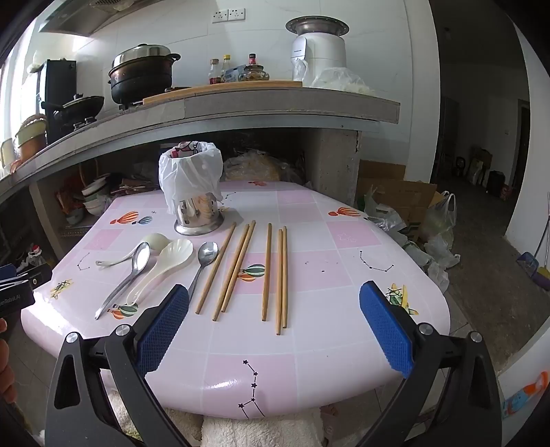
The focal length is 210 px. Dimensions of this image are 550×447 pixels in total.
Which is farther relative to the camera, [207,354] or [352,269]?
[352,269]

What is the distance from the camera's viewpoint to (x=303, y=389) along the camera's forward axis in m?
0.17

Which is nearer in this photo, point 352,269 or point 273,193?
point 352,269

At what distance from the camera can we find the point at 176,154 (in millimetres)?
405

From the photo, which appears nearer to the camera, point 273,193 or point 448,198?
point 273,193

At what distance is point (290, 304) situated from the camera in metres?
0.27

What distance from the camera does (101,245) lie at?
0.38 metres

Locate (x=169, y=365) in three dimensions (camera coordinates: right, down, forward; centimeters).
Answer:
(-11.8, 15.8, 18.2)

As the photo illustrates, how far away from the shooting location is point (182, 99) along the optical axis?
439mm

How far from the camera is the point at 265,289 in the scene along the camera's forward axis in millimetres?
292

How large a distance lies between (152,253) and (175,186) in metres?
0.14

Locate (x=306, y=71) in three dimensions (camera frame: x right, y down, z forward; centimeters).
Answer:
(10.7, -49.3, 52.7)

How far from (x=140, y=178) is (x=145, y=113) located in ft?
1.48

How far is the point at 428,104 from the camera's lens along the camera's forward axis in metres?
0.91

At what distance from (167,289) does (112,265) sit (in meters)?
0.16

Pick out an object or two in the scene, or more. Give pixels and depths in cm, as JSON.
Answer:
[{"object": "white ladle", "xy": [151, 244], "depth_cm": 35.8}, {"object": "white shell-shaped scoop", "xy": [165, 265], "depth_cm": 33.1}, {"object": "steel utensil holder", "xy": [198, 213], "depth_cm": 41.4}, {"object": "concrete counter", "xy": [261, 103], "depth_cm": 46.4}, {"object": "pink table", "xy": [309, 351], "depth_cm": 20.5}, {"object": "small steel spoon", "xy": [203, 265], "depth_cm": 33.9}]

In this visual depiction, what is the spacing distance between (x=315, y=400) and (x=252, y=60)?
1171mm

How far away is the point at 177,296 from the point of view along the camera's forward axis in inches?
3.83
